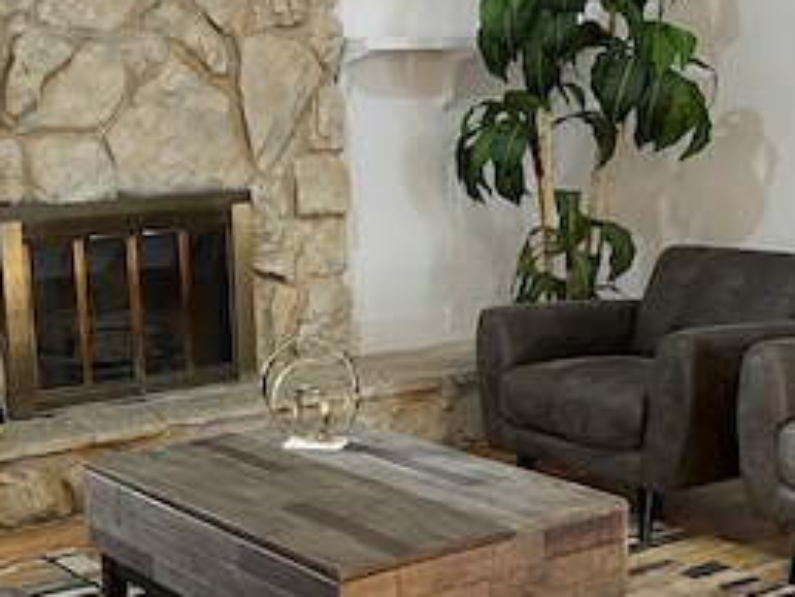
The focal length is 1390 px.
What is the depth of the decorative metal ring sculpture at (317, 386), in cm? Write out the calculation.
Edges: (310, 335), (310, 452)
Physical size ≈ 29.5 cm
Apparent size = 452 - 335 = 117 px
Depth = focal length · physical size / apparent size = 1390 · 29.5 / 117 = 350.5 cm
